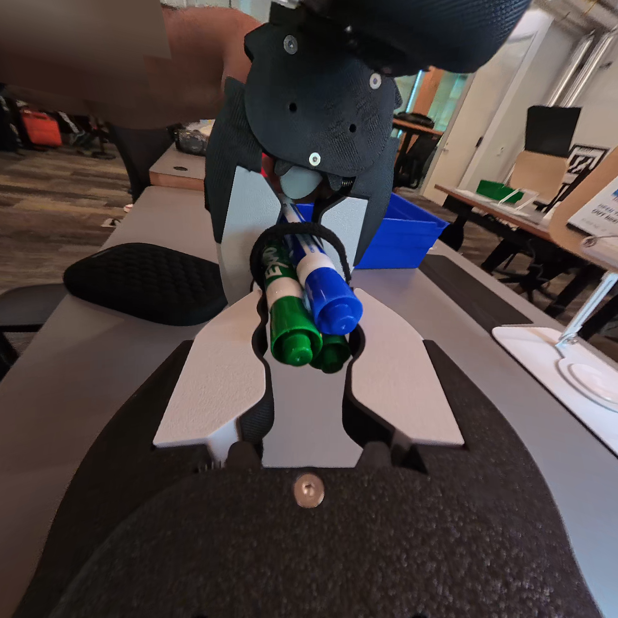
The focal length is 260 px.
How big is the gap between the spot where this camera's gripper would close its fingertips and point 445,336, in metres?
0.31

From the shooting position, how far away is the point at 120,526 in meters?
0.05

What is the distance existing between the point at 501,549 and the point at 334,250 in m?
0.14

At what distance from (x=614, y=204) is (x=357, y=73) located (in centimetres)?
37.9

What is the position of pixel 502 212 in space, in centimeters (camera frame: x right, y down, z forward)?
(121.0, -60.0, 162.0)

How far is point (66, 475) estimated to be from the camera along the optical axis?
0.17 m

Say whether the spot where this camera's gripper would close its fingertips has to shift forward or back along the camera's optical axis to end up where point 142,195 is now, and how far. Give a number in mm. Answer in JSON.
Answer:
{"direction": "forward", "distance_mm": 414}

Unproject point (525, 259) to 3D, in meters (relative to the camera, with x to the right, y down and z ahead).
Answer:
(2.645, -0.601, 3.173)

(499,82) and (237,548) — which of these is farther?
(499,82)

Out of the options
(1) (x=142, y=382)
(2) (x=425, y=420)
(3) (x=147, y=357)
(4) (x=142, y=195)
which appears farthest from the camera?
(4) (x=142, y=195)

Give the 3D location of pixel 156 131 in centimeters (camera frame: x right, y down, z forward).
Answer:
(-60.8, -70.6, 103.3)

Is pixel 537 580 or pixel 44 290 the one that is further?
pixel 44 290

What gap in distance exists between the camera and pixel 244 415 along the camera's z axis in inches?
2.64

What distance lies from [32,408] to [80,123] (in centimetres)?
491.9

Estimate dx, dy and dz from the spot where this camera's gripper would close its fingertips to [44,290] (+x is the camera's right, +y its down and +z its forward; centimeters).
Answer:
(-40.6, -2.0, 25.4)

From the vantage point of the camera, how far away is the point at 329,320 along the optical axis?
9.1cm

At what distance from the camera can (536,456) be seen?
0.25 meters

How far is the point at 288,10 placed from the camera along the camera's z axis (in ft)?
0.34

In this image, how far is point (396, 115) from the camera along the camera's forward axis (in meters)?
2.94

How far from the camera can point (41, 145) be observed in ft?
10.31

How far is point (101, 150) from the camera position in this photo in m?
3.43

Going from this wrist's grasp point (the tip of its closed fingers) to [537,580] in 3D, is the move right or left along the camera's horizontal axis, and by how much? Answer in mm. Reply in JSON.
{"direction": "right", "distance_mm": 35}

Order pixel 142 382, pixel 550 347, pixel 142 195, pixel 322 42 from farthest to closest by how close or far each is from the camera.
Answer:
pixel 142 195 > pixel 550 347 > pixel 142 382 > pixel 322 42

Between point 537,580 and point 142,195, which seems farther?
point 142,195

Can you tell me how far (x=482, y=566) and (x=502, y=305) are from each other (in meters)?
0.56

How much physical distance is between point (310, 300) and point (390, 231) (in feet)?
1.30

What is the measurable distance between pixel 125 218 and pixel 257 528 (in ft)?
1.83
